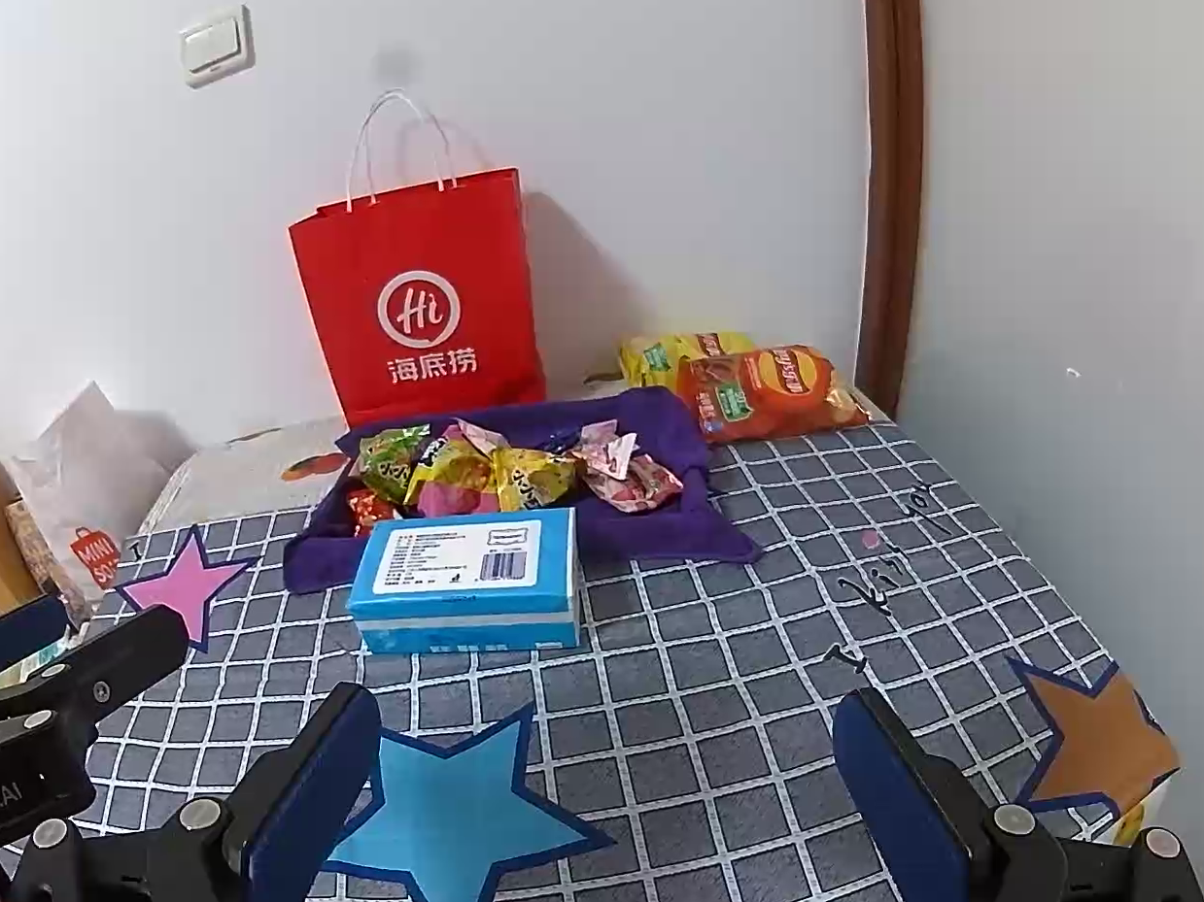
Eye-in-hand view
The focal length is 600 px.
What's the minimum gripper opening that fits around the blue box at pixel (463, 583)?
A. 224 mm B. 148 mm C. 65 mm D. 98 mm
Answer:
D
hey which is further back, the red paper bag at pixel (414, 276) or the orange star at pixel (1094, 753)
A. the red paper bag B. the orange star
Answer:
A
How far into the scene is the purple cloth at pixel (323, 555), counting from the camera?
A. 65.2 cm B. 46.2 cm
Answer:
B
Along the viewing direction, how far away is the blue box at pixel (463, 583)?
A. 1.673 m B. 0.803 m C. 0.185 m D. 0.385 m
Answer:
D
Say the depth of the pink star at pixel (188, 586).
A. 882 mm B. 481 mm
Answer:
B
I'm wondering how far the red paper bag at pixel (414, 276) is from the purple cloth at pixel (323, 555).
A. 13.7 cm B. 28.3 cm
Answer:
B
